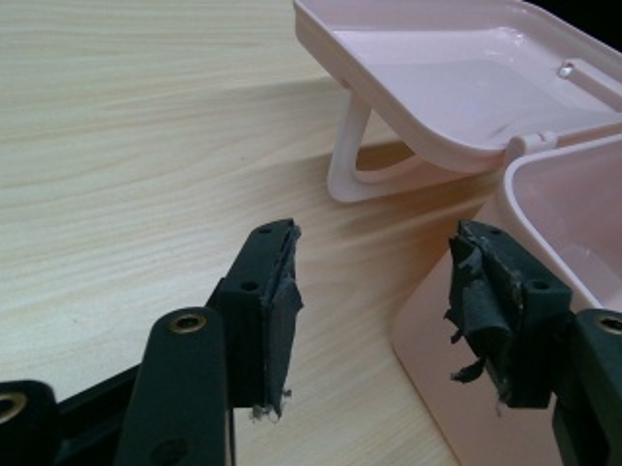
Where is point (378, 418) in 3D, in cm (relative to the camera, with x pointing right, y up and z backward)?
(3.4, -9.5, -21.2)

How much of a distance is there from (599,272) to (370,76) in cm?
25.0

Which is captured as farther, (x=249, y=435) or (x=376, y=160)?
(x=376, y=160)

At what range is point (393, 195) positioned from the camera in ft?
1.018

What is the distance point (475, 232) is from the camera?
9.7 centimetres

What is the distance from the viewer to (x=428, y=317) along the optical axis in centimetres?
20.0

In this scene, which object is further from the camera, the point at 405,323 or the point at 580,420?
the point at 405,323

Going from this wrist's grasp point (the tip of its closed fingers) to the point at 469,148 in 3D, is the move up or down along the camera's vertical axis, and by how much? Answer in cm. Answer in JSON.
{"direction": "up", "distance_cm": 4.0}

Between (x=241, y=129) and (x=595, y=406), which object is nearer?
(x=595, y=406)

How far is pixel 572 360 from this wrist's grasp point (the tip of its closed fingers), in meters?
0.054

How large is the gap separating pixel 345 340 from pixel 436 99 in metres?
0.145

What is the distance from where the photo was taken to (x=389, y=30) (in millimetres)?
282

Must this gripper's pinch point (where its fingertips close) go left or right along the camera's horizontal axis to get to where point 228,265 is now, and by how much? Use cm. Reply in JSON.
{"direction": "left", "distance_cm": 6.4}

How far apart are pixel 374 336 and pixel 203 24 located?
0.317 m

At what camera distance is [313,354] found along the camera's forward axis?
22.5 cm

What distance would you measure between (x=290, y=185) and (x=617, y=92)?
0.227 metres

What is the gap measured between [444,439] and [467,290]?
0.159m

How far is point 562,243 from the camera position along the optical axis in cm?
31.1

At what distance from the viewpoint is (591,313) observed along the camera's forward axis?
68mm

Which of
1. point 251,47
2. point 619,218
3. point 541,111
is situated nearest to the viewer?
point 541,111

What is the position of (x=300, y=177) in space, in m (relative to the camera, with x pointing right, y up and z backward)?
(-0.007, 0.039, -0.299)

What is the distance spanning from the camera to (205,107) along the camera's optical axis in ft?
1.050

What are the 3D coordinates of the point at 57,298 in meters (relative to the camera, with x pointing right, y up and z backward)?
(-0.124, -0.032, -0.215)

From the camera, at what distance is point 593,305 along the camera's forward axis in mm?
97

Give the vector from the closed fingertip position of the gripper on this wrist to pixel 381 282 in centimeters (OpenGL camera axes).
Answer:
(2.7, -2.4, -14.9)

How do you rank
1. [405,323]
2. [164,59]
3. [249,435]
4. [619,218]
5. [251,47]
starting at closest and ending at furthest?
[249,435], [405,323], [619,218], [164,59], [251,47]

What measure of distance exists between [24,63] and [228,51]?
14.8cm
